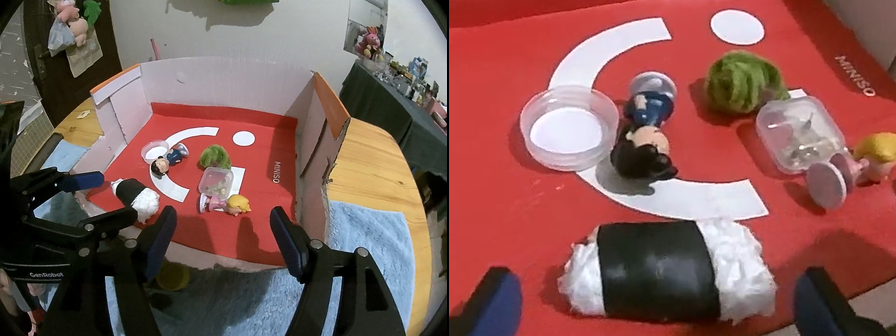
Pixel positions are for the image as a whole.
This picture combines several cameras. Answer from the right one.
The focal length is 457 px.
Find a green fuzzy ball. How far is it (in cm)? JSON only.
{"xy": [742, 84], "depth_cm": 19.5}
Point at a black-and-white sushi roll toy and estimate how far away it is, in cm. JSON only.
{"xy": [667, 272], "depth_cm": 13.4}
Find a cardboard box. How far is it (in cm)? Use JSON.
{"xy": [476, 114], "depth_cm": 19.8}
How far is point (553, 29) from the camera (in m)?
0.241
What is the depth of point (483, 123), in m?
0.195
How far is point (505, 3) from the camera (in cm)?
23.3
